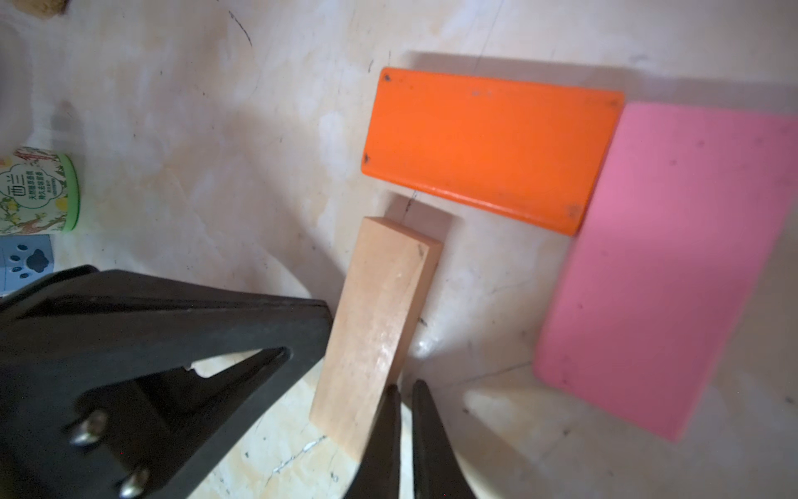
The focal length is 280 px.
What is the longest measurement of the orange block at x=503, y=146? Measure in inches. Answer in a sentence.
The estimated length of the orange block at x=503, y=146 is 2.3 inches.

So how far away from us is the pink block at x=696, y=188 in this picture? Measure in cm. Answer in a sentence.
The pink block at x=696, y=188 sits 5.2 centimeters from the camera.

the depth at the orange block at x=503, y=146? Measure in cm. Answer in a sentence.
Measured from the camera, the orange block at x=503, y=146 is 6.6 centimeters away.

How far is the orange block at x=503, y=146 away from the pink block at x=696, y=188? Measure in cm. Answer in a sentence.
From the orange block at x=503, y=146 to the pink block at x=696, y=188 it is 3.6 centimeters.

